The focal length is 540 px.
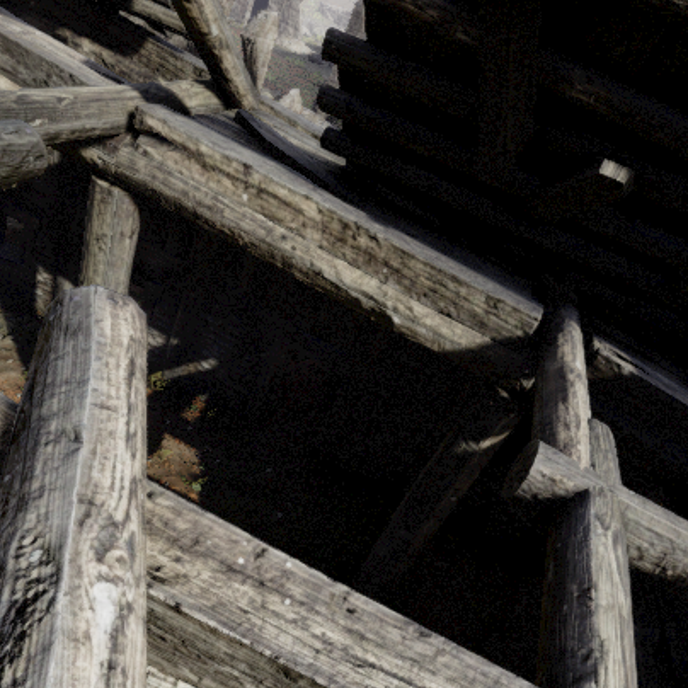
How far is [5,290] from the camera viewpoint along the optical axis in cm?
1101

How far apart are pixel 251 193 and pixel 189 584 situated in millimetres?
4326

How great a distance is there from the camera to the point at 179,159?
557cm

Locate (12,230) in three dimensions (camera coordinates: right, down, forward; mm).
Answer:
(-7481, -2473, 12838)

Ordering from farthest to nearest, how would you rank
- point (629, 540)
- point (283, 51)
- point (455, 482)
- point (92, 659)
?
point (283, 51) > point (455, 482) > point (629, 540) > point (92, 659)

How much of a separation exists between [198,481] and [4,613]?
25.5ft

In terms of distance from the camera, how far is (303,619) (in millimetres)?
1845

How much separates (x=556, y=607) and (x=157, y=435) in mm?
8117

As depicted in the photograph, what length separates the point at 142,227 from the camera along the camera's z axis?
9284 mm

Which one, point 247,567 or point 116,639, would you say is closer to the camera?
point 116,639

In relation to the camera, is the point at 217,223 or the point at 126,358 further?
the point at 217,223

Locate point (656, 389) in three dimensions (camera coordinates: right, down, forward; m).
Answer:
(2.88, 0.44, 4.94)

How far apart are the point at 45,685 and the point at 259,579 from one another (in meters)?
0.89

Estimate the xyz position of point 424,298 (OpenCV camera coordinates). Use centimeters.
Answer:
(79, -40, 532)

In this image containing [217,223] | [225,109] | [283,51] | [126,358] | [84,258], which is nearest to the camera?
[126,358]

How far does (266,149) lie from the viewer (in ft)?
19.3

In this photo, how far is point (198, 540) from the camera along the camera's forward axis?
6.42ft

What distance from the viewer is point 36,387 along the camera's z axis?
196 cm

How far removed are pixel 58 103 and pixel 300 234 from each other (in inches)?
89.4

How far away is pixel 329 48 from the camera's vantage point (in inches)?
184

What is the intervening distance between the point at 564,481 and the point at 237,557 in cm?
207

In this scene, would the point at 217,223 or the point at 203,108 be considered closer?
the point at 217,223

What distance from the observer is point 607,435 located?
364cm
